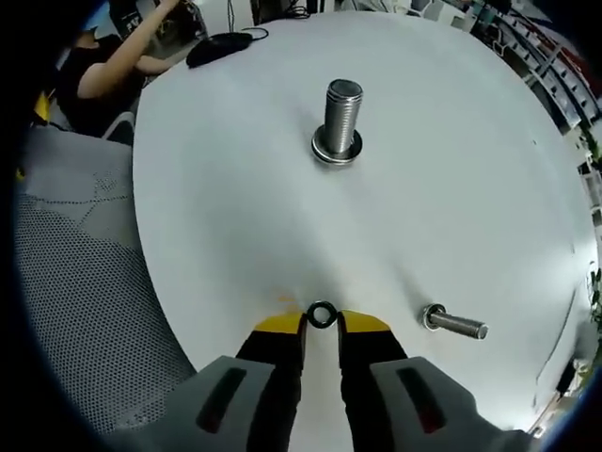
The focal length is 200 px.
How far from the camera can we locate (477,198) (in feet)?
0.46

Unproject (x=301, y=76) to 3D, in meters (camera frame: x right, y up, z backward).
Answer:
(-0.012, 0.166, -0.176)

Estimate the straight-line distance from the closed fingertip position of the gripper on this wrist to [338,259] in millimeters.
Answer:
33

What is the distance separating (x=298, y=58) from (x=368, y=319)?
11.17 inches

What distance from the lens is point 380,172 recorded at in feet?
0.48

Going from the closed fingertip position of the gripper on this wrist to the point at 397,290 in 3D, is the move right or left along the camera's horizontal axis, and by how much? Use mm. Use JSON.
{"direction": "right", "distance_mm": 49}

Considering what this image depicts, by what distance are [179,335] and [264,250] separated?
11.1 centimetres

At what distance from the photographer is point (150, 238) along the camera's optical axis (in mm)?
139

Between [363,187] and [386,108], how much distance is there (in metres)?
0.10

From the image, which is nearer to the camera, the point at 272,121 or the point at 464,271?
the point at 464,271

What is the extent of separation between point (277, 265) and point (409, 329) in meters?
0.11

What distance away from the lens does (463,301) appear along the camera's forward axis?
0.12m

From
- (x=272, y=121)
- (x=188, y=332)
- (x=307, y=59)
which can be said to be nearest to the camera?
(x=188, y=332)

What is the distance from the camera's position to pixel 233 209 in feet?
0.47

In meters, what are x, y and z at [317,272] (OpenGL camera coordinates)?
(0.004, -0.032, -0.131)

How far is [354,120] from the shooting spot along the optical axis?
0.328 feet

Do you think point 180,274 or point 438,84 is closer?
point 180,274

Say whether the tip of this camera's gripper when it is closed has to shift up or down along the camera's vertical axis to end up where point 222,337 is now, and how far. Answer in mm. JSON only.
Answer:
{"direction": "down", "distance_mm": 29}

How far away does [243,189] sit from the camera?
14.5cm

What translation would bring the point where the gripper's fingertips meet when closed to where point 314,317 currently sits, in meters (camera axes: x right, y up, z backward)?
(-0.010, -0.007, 0.005)

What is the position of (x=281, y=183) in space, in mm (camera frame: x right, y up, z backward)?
(-23, 32, -146)

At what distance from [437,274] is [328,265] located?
8.6cm

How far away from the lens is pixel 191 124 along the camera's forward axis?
0.545ft

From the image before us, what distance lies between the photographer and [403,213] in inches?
5.43

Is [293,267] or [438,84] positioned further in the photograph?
[438,84]

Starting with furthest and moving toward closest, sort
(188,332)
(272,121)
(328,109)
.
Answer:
(272,121)
(188,332)
(328,109)
